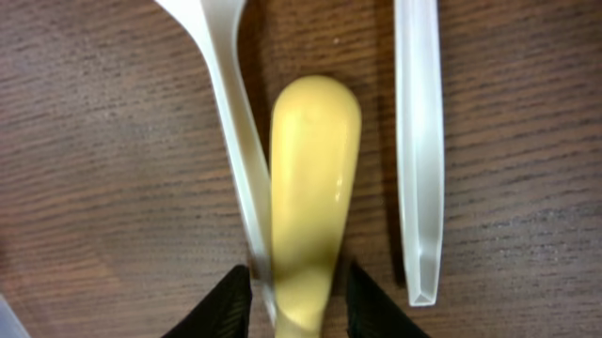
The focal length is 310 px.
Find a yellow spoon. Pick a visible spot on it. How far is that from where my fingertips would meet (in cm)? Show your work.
Where the fingertips would meet: pixel (297, 279), depth ≈ 9.5 cm
Yellow spoon: pixel (316, 122), depth ≈ 7.3 cm
Forward = object depth − fingertip depth = 7.3 − 9.5 = -2.2 cm
Right of the fingertips ≈ 0.5 cm
Down from the fingertips ≈ -4.6 cm
Total distance = √(forward² + right² + down²) = √((-2.2)² + 0.5² + (-4.6)²) = 5.1 cm
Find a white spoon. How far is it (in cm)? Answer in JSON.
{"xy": [208, 18], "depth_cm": 7.5}
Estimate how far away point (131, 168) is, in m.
0.092
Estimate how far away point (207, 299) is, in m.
0.070
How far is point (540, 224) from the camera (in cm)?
8.5
